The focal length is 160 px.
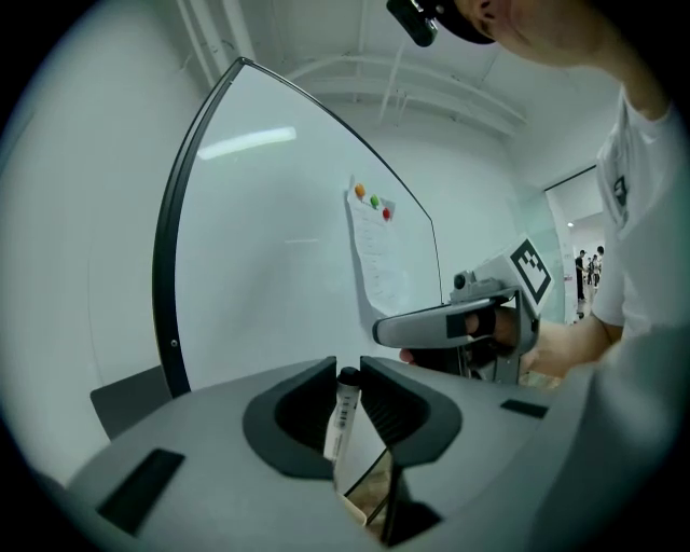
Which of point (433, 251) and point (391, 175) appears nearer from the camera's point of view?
point (391, 175)

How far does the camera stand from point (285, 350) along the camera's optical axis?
0.568ft

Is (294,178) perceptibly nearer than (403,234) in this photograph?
Yes

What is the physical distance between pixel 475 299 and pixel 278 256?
0.221 meters

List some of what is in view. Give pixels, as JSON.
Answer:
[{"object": "white marker", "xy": [342, 417]}]

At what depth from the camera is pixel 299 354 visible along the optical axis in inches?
7.34

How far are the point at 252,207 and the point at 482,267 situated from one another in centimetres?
25.9

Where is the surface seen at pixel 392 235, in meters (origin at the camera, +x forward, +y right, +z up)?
(0.430, 0.128, 0.113)

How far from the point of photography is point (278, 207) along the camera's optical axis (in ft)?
0.610

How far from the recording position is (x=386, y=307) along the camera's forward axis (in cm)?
32.4

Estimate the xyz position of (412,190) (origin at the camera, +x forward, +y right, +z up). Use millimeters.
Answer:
(1329, 603, 791)

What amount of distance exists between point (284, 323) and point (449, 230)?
1603 mm

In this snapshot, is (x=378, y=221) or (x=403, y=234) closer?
(x=378, y=221)

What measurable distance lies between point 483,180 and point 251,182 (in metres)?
2.376

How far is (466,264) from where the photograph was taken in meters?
1.308

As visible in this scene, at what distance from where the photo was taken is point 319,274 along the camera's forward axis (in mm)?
226

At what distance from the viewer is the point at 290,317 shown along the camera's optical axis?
0.185m

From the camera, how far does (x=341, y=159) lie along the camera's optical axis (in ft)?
0.982
